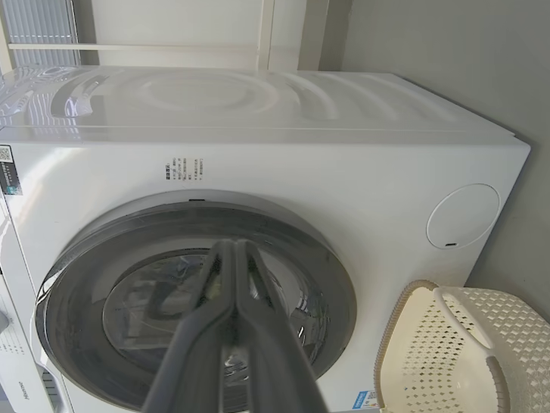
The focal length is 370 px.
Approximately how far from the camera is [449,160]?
50.1cm

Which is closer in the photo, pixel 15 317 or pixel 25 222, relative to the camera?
pixel 25 222

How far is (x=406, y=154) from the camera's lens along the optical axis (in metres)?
0.485

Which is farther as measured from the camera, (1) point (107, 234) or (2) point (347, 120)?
(2) point (347, 120)

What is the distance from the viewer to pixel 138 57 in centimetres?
114.1

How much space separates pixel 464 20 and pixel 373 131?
0.325 meters

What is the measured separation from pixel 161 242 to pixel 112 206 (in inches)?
3.05

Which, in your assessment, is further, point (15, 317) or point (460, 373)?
point (460, 373)

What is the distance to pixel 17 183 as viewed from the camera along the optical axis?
0.401 m

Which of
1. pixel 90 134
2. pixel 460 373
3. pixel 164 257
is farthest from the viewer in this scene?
pixel 460 373

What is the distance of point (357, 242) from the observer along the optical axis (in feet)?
1.831

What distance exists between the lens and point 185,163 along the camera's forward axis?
1.429ft

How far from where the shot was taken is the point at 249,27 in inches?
46.83

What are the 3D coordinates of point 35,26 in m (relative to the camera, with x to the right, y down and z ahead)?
(-0.740, -0.558, 1.035)

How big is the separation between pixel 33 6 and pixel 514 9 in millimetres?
1204

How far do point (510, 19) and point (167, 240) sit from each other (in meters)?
0.572

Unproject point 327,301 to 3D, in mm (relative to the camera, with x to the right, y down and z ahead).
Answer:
(74, 138, 565)

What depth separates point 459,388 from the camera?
0.665 meters

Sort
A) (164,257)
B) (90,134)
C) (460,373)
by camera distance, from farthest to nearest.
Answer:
(460,373), (164,257), (90,134)

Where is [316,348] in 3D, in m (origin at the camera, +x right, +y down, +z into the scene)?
(0.066, 0.231, 0.630)

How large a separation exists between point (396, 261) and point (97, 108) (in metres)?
0.486

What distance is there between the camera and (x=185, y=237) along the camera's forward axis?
461 mm

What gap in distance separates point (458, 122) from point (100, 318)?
0.601 meters
